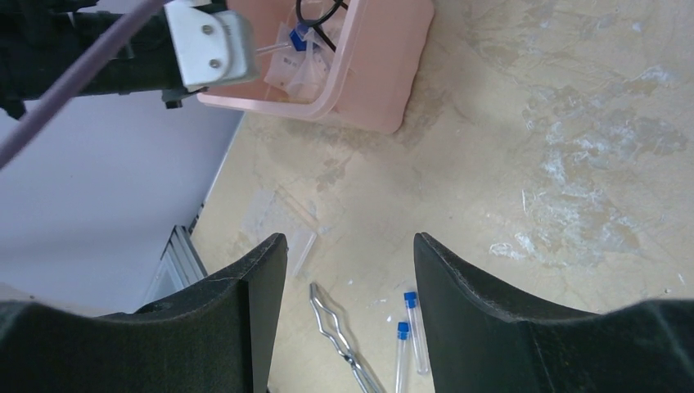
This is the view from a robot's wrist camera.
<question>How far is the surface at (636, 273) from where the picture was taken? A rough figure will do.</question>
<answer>271mm</answer>
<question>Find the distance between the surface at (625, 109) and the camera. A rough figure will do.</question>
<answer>291mm</answer>
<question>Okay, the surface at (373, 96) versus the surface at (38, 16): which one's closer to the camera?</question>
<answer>The surface at (38, 16)</answer>
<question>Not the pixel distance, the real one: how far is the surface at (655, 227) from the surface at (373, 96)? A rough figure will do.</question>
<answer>267mm</answer>
